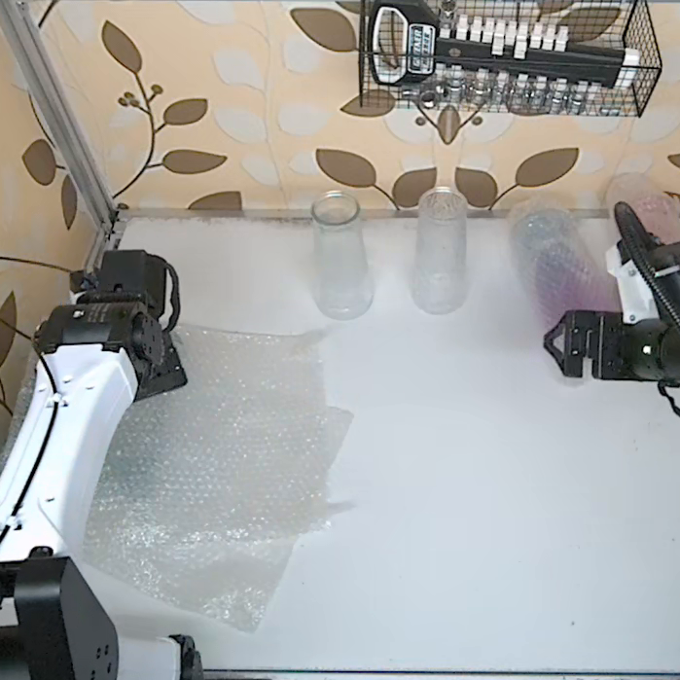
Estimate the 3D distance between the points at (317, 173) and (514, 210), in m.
0.334
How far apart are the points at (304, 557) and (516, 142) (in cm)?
69.4
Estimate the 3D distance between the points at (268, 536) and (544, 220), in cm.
59.6
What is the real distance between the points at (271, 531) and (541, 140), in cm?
71.2
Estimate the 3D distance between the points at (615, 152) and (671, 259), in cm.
61.7
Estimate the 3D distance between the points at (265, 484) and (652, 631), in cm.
49.2
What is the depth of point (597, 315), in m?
0.690
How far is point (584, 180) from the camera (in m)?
1.202
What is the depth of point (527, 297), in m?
1.071
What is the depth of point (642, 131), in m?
1.135
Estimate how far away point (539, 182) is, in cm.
121.8
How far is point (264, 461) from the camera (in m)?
0.927
